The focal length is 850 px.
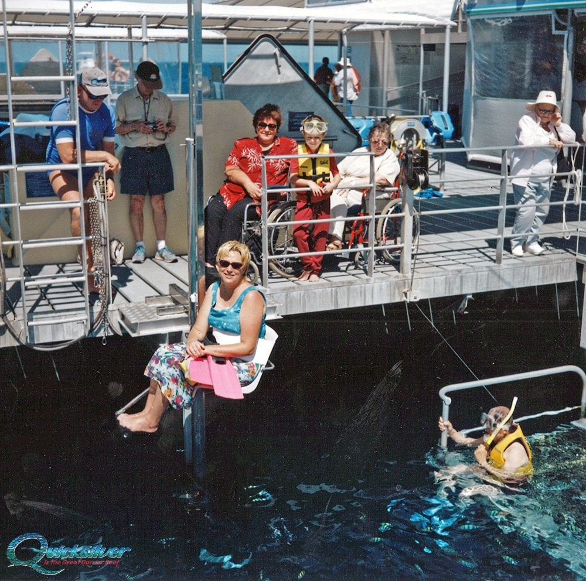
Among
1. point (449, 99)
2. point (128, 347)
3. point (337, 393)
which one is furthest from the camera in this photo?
point (449, 99)

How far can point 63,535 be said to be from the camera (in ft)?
21.7

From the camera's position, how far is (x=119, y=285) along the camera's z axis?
7375 mm

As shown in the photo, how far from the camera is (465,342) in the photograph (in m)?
9.40

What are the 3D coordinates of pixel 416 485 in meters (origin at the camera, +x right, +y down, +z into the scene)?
(1.09, 1.72, 7.45)

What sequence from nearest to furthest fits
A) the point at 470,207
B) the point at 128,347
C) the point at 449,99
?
the point at 128,347 → the point at 470,207 → the point at 449,99

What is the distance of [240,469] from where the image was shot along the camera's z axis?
24.9 ft

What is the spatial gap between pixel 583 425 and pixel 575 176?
8.14ft

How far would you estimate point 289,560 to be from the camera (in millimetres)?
6402

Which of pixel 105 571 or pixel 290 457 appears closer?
pixel 105 571

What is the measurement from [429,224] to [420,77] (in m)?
5.26

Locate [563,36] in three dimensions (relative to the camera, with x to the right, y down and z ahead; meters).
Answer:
(4.05, -3.81, 12.67)

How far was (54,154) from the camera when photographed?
22.6 feet

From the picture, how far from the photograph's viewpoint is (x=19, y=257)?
5988 millimetres

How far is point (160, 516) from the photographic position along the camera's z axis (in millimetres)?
6902

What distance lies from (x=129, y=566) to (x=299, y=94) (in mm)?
5025

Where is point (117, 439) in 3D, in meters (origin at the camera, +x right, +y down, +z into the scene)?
(-1.59, 1.35, 7.65)

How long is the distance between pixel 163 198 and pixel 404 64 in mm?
10831

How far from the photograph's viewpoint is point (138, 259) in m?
8.07

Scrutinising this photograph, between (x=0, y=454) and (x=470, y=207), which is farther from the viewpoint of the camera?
(x=470, y=207)

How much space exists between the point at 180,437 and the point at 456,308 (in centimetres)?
311

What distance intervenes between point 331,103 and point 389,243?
5.81 feet

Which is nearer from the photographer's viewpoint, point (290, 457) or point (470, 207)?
point (290, 457)
